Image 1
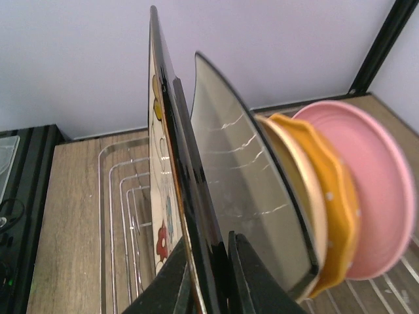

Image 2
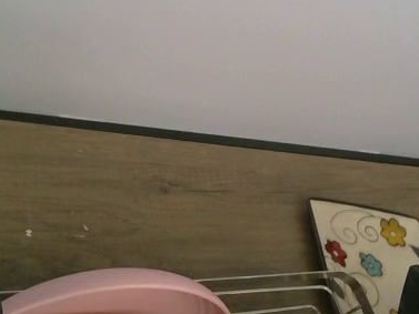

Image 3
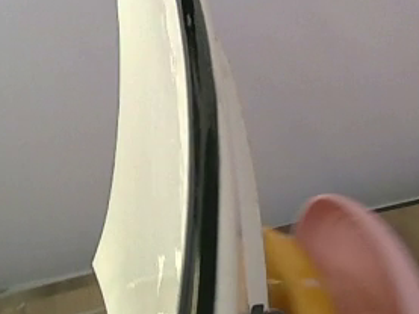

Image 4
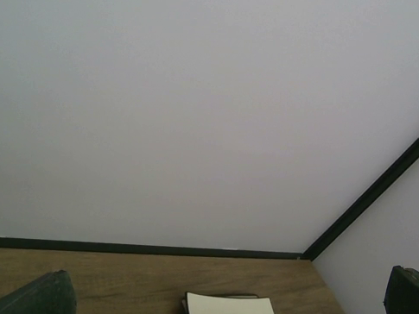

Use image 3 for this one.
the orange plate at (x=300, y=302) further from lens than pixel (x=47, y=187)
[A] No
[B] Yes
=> [A]
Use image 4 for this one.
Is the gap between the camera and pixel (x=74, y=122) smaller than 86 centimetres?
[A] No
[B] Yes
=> [B]
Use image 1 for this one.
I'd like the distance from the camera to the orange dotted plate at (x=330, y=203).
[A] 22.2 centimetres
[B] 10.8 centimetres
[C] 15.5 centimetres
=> [A]
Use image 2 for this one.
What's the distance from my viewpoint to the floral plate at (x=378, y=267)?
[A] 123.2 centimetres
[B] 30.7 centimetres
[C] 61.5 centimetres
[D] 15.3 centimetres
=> [C]
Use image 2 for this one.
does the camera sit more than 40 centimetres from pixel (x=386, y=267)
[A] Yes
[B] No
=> [A]
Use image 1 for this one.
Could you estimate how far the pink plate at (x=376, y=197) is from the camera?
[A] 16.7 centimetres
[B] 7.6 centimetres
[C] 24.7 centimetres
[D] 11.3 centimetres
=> [C]
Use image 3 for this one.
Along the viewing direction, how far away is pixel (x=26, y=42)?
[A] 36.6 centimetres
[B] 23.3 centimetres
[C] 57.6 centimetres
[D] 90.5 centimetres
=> [C]
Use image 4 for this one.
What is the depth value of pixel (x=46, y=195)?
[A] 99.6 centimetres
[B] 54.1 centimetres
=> [B]
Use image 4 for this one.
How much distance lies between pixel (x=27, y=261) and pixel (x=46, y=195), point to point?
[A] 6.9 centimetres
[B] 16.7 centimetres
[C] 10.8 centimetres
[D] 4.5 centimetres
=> [C]
